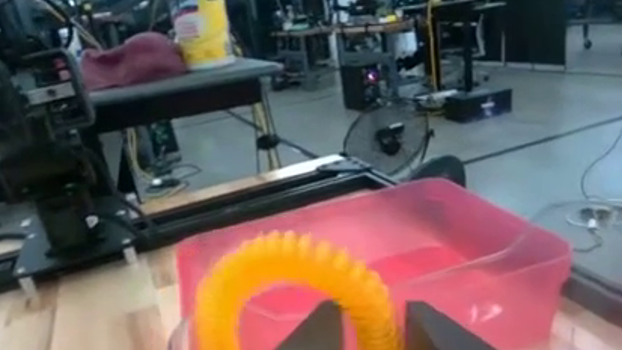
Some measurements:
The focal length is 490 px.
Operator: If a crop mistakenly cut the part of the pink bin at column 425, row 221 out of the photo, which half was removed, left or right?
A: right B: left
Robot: A
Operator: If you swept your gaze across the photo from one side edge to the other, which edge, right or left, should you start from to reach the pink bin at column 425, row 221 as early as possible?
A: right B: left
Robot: A
